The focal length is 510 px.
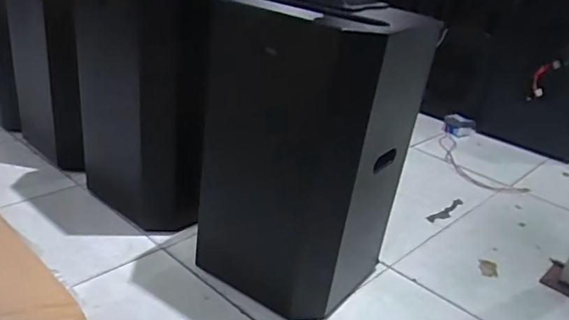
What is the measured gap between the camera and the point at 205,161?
1014mm

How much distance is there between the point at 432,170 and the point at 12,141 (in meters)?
1.377

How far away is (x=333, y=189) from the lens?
0.881 m

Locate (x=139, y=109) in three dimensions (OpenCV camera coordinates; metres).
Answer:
(-0.320, -0.111, 1.128)

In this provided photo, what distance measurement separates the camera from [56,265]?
1090 millimetres

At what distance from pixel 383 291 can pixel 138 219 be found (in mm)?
613

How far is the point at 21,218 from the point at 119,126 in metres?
0.348

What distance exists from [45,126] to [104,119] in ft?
1.154

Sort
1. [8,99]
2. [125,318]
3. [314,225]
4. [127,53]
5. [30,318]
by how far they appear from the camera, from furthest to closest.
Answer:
1. [8,99]
2. [127,53]
3. [125,318]
4. [314,225]
5. [30,318]

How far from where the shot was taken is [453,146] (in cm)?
198.4

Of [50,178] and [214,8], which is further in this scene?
[50,178]

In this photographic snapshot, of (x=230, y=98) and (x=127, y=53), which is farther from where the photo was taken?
(x=127, y=53)

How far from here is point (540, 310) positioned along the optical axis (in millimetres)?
1192

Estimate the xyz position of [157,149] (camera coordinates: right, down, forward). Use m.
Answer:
(-0.290, -0.023, 1.164)

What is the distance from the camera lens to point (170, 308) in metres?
1.034

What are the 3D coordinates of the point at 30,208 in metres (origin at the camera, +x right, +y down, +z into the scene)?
(-0.651, 0.125, 1.287)

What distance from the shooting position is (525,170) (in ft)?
6.265

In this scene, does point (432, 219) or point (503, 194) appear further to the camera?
point (503, 194)

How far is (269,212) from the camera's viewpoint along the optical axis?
943mm

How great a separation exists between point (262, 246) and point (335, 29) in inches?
16.86

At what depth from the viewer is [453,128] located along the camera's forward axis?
6.944 feet

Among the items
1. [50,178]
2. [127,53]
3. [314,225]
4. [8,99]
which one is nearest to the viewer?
[314,225]
